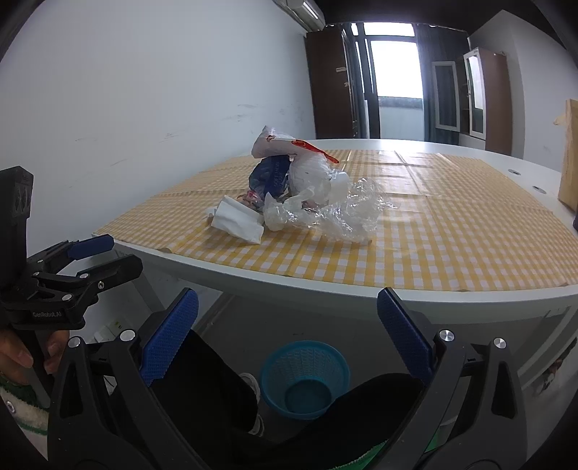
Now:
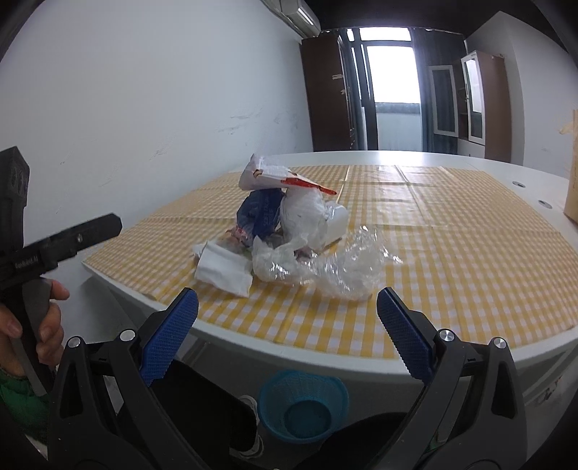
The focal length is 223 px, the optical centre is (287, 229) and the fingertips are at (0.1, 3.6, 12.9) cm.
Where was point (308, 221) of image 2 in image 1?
[314, 178]
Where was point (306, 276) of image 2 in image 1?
[313, 220]
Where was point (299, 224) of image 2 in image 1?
[307, 180]
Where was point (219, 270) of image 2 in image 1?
[235, 219]
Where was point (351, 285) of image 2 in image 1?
[353, 227]
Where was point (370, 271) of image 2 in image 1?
[369, 216]
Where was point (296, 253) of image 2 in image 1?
[304, 204]
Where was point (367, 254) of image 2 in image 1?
[367, 203]
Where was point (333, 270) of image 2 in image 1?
[337, 214]
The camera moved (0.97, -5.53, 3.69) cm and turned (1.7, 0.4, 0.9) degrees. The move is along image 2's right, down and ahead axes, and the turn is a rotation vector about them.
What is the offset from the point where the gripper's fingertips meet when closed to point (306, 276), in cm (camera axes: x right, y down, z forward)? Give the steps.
Match in image 1: (313, 220)
Lens distortion: small
With the camera's turn undone = (313, 220) rotated by (-1.7, -0.4, -0.9) degrees = (311, 226)
Shift in y = 226 - 276 = -50 px
Pixels from centre = 226 - 229 = -3 px
Depth = (focal length * move down - pixels from centre * move ahead) / shift = (223 * (-5.53) - (-3) * 3.69) / (-50) = (-1233.19 - (-11.07)) / (-50) = -1222.12 / (-50) = 24.4 cm
Right of the camera = (x - centre x) * depth / focal length = (306 - 287) * 24.4 / 223 = 2.1 cm
Down from the camera = (y - centre y) * depth / focal length = (276 - 229) * 24.4 / 223 = 5.1 cm
From the fingertips = (right, down, depth) - fingertips = (2.1, 5.1, 24.4) - (0.1, 3.6, 12.9) = (2.0, 1.5, 11.5) cm
Between the fingers? no
